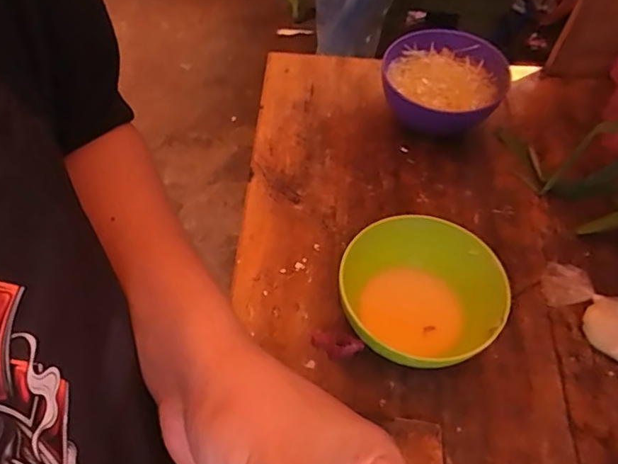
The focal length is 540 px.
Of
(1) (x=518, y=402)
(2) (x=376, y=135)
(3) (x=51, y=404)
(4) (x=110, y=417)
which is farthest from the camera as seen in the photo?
(2) (x=376, y=135)

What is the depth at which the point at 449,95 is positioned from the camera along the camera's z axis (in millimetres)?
677

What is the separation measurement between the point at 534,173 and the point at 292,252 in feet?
0.997

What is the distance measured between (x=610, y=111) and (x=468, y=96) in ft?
0.576

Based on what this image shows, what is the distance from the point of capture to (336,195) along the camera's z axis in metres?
0.647

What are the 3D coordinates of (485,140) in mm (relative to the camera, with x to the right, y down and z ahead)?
(223, -114, 711)

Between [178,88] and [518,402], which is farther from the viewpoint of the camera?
[178,88]

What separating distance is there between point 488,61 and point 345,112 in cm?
18.5

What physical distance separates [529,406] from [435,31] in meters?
0.480

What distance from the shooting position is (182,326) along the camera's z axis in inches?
9.45

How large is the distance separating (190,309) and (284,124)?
0.506 meters

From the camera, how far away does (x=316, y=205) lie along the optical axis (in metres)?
0.640

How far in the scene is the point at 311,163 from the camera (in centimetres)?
68.3

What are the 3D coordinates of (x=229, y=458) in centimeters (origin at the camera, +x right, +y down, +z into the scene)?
(-3.0, 8.5, 19.4)

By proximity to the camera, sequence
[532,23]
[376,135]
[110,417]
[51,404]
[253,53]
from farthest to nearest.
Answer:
[532,23]
[253,53]
[376,135]
[110,417]
[51,404]

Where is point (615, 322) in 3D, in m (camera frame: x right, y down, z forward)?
(0.286, 0.086, 0.521)

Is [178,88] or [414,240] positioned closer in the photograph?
[414,240]

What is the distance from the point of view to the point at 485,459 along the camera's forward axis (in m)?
0.484

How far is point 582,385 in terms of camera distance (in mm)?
523

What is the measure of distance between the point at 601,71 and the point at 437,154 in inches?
10.17

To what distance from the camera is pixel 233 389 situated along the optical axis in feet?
0.678

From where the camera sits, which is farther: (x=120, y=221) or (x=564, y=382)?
(x=564, y=382)

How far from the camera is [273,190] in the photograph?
25.92 inches
